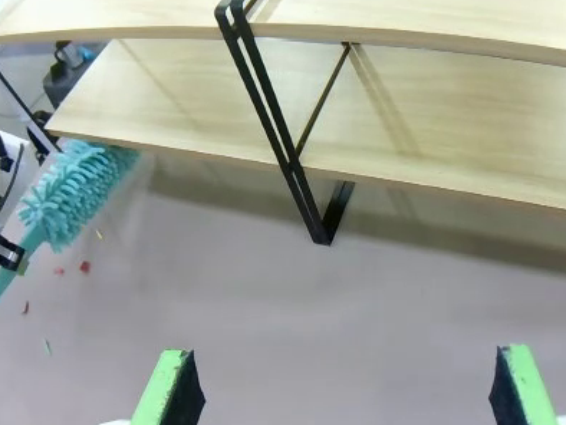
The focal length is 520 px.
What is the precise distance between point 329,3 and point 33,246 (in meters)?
0.480

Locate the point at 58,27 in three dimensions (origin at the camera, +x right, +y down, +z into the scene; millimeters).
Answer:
(-240, -192, 487)

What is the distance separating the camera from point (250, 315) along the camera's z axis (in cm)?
63.5

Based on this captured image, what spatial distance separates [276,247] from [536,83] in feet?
1.253

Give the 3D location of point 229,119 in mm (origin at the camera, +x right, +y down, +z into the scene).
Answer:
(-64, -109, 601)

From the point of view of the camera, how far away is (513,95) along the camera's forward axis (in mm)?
507

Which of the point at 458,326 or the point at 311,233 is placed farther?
the point at 311,233

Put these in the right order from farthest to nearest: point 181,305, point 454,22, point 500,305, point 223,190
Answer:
point 223,190 → point 181,305 → point 500,305 → point 454,22

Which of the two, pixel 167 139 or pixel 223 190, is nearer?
pixel 167 139

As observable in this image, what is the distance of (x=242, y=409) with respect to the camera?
22.54 inches

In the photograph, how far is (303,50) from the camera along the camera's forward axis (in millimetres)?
640

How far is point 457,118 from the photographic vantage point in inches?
20.12

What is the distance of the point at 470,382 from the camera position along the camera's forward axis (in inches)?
20.23

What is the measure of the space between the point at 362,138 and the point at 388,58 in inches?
5.14

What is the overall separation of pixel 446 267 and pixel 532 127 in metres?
0.202

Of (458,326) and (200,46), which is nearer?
(458,326)

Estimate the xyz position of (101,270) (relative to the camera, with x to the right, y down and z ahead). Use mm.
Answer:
(-273, 86, 741)

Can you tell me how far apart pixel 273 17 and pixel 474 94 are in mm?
261

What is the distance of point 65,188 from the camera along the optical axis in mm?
639

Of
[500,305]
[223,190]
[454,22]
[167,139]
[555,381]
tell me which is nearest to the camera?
[454,22]

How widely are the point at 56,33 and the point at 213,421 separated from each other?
0.467 metres

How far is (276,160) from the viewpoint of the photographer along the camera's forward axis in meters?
0.545

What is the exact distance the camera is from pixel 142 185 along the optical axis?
80.9 cm
